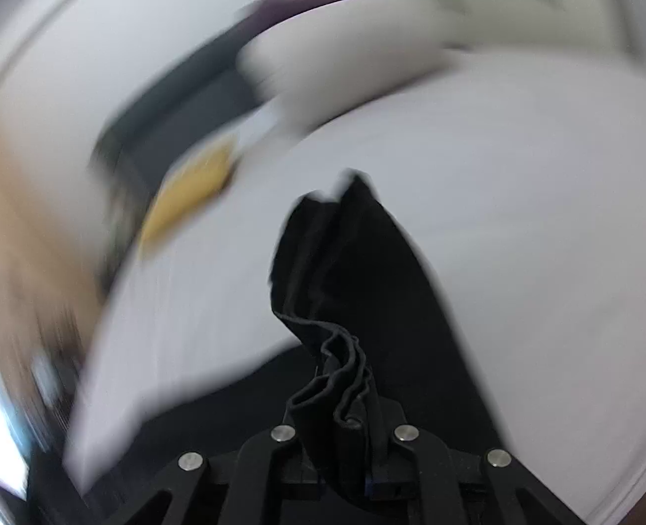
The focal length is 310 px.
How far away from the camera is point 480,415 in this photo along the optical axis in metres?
0.15

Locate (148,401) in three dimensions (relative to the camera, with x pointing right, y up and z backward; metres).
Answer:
(-0.249, -0.187, -0.344)

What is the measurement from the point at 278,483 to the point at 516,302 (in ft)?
0.70

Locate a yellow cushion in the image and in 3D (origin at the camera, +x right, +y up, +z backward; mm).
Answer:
[192,194], at (-411, 221, -883)

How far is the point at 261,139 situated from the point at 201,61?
2.831 feet

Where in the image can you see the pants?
[340,268]

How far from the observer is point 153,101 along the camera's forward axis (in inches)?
55.57

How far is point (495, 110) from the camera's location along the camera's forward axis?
0.43 m

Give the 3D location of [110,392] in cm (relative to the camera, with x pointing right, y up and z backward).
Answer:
(-40.4, -22.7, -43.1)

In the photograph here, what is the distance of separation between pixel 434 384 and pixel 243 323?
0.24m

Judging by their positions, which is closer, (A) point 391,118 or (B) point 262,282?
(B) point 262,282

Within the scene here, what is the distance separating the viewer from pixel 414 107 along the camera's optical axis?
615mm

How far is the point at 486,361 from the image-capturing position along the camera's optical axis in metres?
0.18

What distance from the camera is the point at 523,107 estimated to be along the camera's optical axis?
398 millimetres

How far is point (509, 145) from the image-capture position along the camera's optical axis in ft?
1.12

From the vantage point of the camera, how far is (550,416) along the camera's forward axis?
131 mm

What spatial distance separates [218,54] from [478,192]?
70.51 inches

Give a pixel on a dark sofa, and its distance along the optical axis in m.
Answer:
(182, 104), 1.483 m

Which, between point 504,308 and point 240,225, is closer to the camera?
point 504,308

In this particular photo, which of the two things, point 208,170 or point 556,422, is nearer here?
point 556,422
